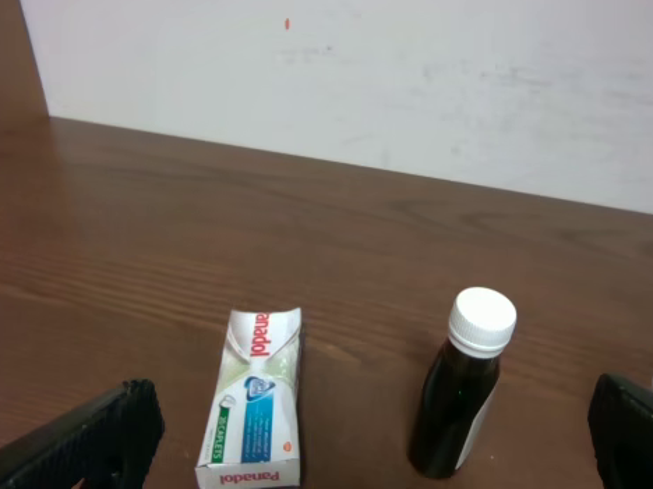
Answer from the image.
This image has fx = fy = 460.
Does the white cap at pixel (x=483, y=312) measure less than 0.54 in from side to side? (yes/no)
no
Estimate the camera's range to the white cap at pixel (x=483, y=312). Use inches.
8.4
Any idea how far the dark bottle at pixel (x=462, y=378) is from the white cap at pixel (x=483, y=312), in inches?
1.4
distance from camera to the dark bottle at pixel (x=462, y=378), in inches?
8.7
